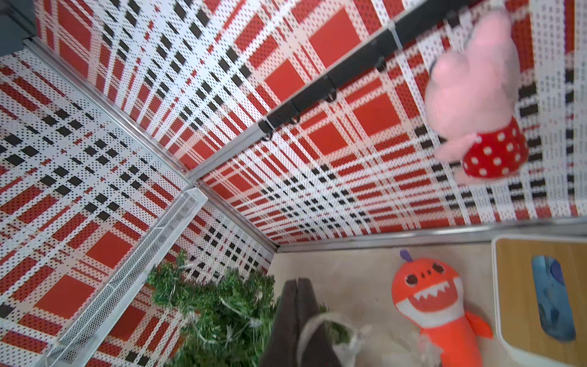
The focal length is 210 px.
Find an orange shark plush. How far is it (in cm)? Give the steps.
Position in the image: (426, 287)
Edge pixels: (418, 326), (463, 290)
Span in pixels = √((463 - 418)² + (326 - 290)²) = 58 px
Physical span ≈ 10.2 cm
Distance = focal length · physical span / span in pixels = 210 · 10.2 / 58 = 36.9 cm
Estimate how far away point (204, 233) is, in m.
0.756
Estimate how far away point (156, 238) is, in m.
0.593
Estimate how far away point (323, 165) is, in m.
0.536
